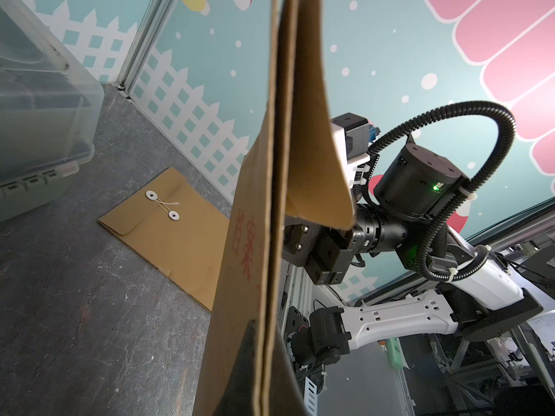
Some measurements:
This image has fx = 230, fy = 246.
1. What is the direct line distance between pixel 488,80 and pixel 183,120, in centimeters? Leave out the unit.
69.5
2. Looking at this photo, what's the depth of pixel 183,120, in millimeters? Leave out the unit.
608
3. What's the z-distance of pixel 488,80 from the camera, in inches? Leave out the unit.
19.8
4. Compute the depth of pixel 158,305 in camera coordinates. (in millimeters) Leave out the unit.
338
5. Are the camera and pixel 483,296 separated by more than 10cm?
Yes
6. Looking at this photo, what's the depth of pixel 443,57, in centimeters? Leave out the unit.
49.6
